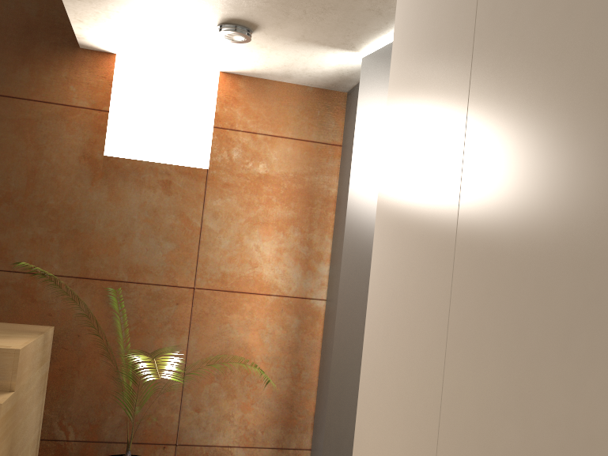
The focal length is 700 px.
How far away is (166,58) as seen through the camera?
163 inches

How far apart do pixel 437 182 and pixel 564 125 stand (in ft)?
2.29

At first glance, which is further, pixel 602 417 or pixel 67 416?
pixel 67 416

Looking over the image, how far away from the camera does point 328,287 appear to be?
432 cm

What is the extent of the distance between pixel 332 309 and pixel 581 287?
285cm

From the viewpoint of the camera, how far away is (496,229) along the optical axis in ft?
5.69

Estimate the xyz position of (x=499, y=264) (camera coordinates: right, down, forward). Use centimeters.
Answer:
(48, 9, 170)

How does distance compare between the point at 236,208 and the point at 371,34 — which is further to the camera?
the point at 236,208

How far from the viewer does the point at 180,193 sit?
4198mm

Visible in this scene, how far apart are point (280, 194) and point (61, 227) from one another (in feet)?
4.18

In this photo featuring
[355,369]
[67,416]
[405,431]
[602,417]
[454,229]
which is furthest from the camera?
[67,416]

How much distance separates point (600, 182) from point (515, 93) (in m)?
0.46

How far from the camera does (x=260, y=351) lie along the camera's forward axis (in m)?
4.26

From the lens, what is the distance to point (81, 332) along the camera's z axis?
13.3 feet

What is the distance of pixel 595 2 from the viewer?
1.42 m

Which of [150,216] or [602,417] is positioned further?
[150,216]

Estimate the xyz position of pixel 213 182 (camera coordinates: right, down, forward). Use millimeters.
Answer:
(-538, -270, 4238)

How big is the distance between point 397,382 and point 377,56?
1762 millimetres

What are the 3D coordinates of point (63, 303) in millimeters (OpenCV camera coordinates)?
(-1356, 425, 4042)

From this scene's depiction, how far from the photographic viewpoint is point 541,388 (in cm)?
145

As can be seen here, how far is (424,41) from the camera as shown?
95.5 inches

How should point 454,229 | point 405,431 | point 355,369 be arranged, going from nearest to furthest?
point 454,229 < point 405,431 < point 355,369

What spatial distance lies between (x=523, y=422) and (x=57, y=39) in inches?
139
